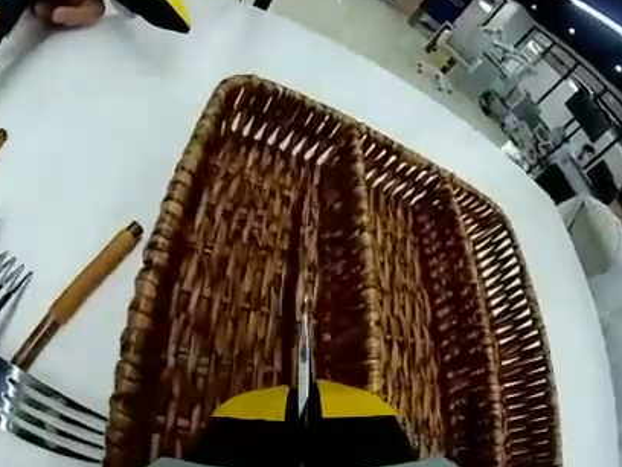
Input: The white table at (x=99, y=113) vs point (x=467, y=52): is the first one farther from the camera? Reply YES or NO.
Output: NO
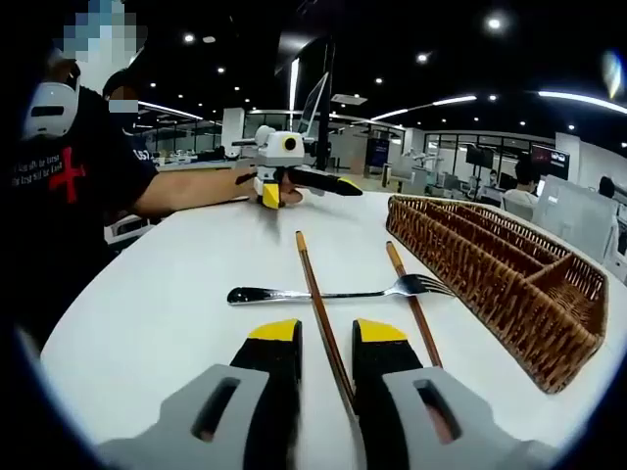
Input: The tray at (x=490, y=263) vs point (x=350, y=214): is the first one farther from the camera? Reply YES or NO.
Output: NO
